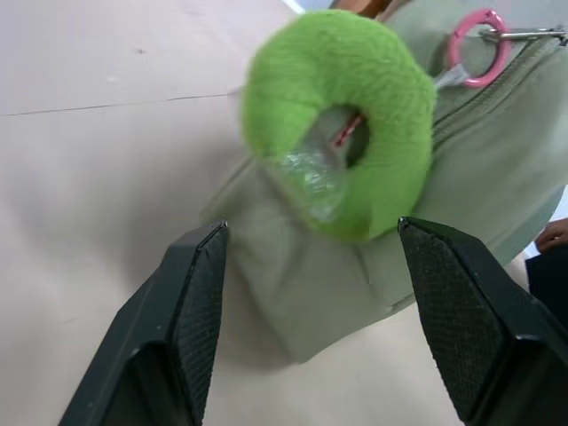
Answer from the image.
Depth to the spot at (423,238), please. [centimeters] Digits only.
9.1
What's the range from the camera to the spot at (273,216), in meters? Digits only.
0.143
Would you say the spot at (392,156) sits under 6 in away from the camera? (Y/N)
Y
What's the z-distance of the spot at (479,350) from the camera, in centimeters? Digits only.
6.3
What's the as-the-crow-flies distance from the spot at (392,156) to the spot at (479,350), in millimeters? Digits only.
66
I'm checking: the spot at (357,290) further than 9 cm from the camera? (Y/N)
Y
